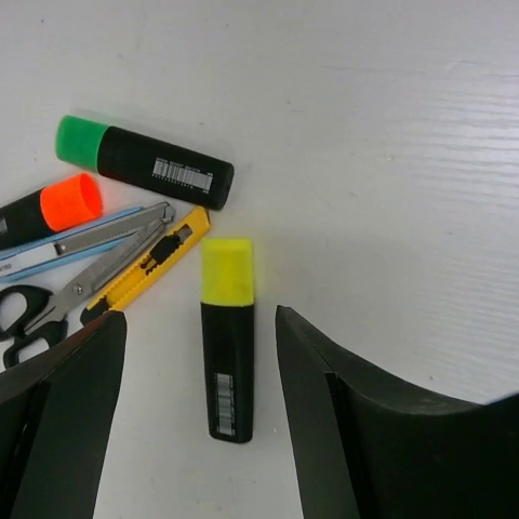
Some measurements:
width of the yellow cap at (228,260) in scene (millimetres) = 24
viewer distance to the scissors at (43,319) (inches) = 11
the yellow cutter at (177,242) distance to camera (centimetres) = 22
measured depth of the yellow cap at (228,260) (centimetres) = 20
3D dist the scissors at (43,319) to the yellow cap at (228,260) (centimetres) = 14
